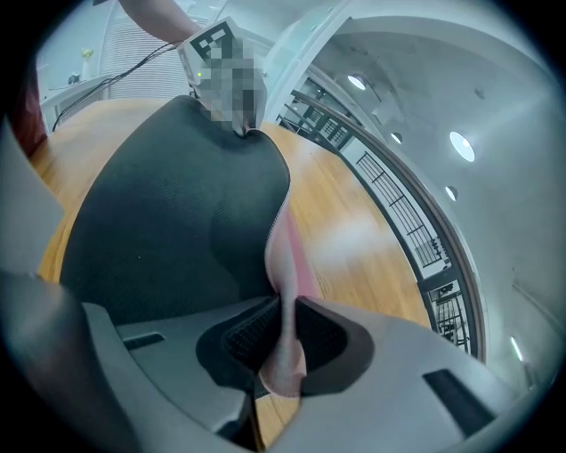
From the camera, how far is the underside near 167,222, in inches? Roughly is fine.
4 inches
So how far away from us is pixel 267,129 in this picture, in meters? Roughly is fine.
0.35 meters
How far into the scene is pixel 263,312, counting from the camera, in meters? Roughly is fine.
0.08 meters
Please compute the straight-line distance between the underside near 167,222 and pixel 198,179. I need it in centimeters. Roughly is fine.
6 centimeters
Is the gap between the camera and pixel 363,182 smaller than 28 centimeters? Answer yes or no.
no
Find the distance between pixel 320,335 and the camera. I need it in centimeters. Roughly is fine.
7 centimeters
